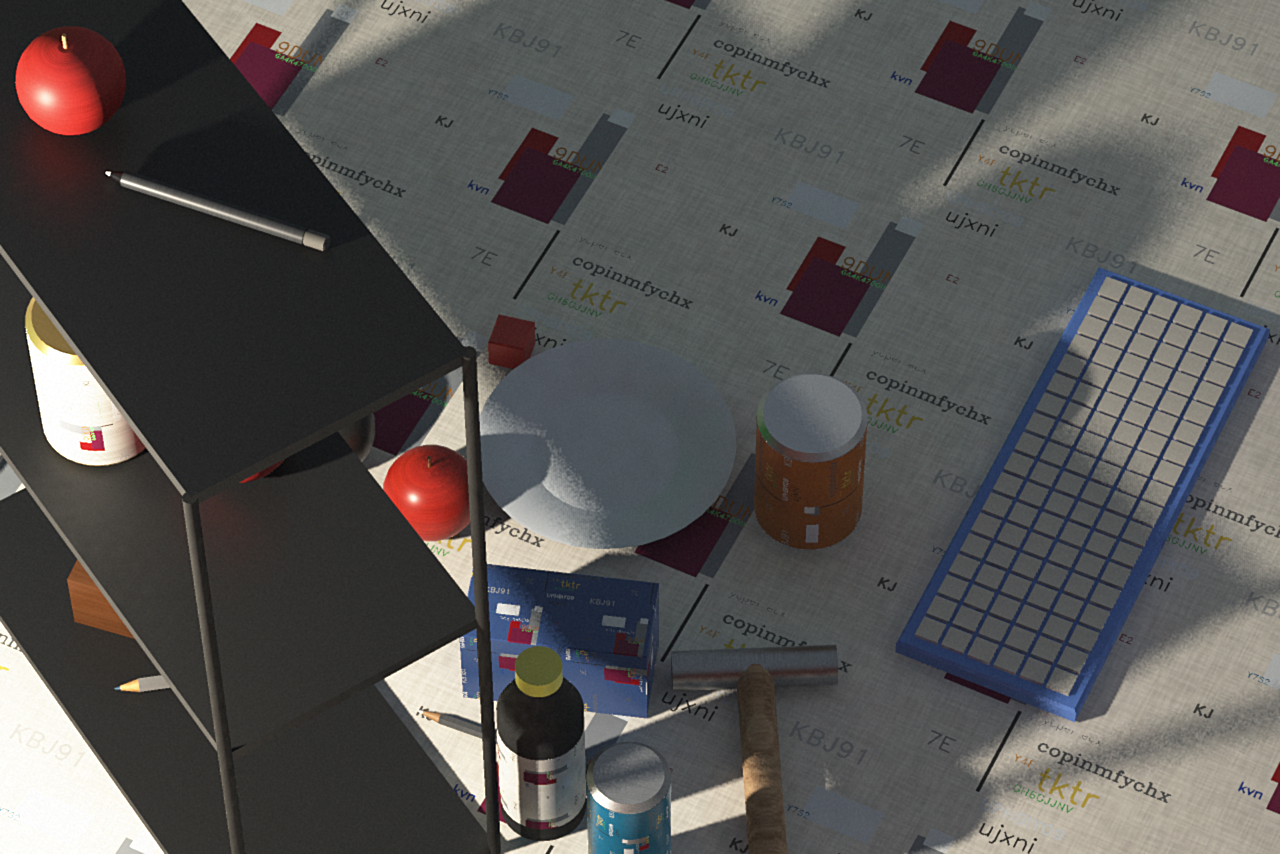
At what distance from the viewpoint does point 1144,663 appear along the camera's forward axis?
3076mm

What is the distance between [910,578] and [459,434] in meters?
0.333

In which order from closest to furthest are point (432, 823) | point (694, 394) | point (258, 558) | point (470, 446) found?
1. point (470, 446)
2. point (258, 558)
3. point (432, 823)
4. point (694, 394)

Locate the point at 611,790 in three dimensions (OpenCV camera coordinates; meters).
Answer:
(-0.018, 0.226, 2.859)

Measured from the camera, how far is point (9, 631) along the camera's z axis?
10.128ft

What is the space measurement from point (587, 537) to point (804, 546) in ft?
0.485

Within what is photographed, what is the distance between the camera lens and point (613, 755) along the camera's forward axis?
113.17 inches

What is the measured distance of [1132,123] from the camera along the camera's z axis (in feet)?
11.025

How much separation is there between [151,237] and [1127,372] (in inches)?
33.70

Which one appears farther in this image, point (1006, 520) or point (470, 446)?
point (1006, 520)

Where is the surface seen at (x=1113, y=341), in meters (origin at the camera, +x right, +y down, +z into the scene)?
(0.332, -0.060, 3.218)

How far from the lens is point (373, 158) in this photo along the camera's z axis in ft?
10.964

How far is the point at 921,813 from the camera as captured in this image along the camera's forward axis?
9.862 feet

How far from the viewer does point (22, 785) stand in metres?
3.020

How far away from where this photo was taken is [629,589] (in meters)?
3.023

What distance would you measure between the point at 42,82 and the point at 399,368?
0.888 ft

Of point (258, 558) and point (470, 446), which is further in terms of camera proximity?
point (258, 558)
